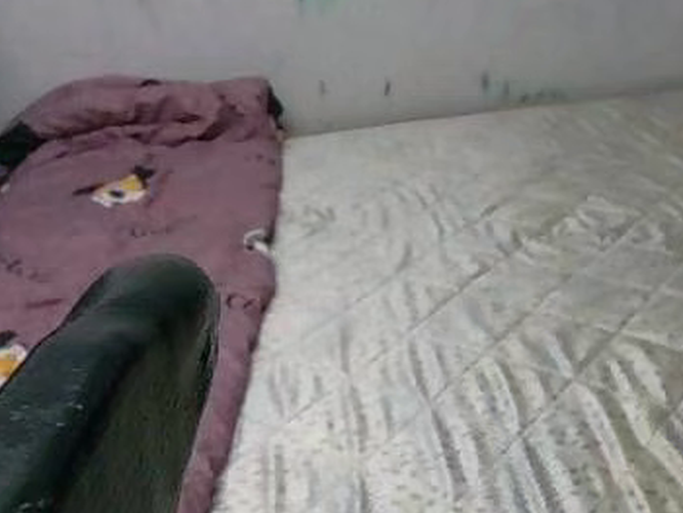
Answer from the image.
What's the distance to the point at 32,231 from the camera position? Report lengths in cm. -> About 111.0 cm.
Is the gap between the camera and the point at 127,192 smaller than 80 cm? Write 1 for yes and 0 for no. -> 0
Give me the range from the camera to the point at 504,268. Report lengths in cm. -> About 91.3 cm.
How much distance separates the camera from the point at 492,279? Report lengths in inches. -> About 35.1 in.
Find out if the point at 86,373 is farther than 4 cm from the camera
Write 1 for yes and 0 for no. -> 1
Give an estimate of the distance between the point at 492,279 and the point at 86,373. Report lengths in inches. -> About 33.2 in.
